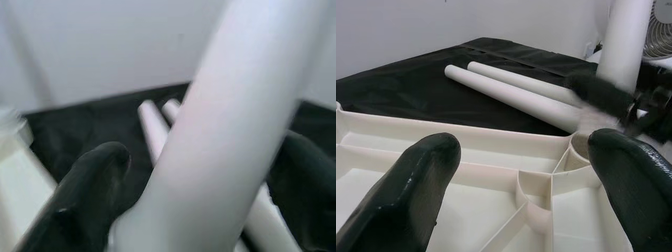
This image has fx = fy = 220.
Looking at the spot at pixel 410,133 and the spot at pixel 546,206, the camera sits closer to the spot at pixel 546,206.
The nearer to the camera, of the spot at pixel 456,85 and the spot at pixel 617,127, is the spot at pixel 617,127.
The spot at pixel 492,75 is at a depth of 42.0 centimeters.
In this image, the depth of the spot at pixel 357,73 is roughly 42.6 centimeters.
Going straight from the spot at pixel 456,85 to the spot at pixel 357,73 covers 19.5 centimeters.
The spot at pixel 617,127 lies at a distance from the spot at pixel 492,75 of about 27.8 centimeters.
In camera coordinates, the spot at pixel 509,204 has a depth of 21.1 centimeters.
